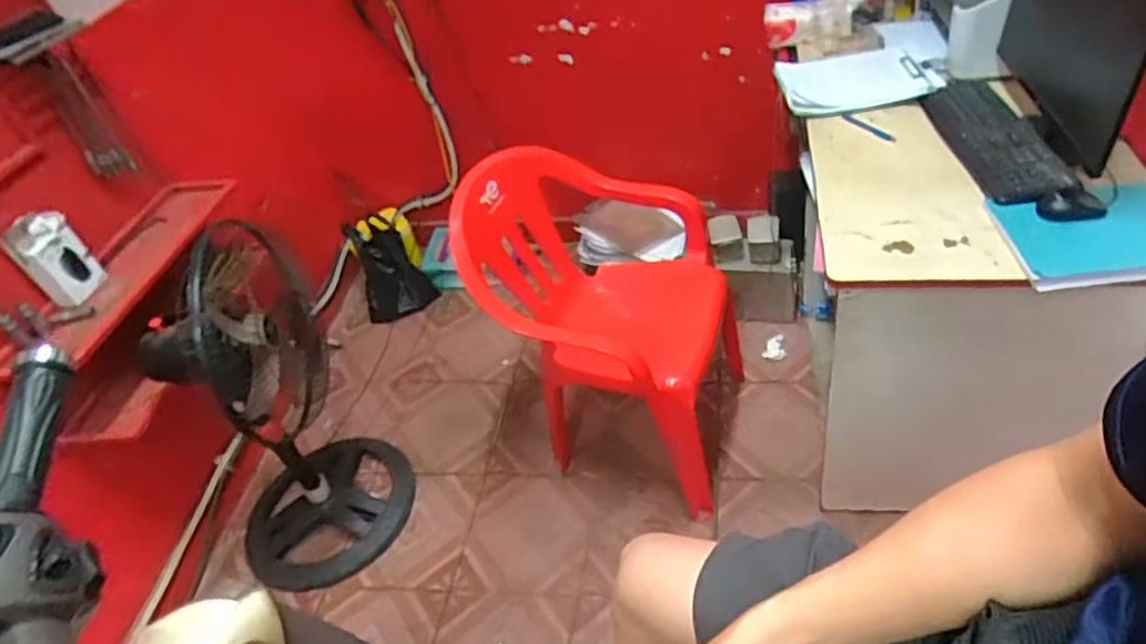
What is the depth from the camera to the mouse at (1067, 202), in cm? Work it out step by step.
Edge pixels: (1036, 209), (1102, 201)
Actual size across the line of sight ≈ 11.1 cm
Size in the image = sqrt((1102 - 1036)^2 + (209 - 201)^2) = 66 px
Focal length ≈ 700 px
Depth = focal length * actual size / size in the image = 700 * 11.1 / 66 = 117.7 cm
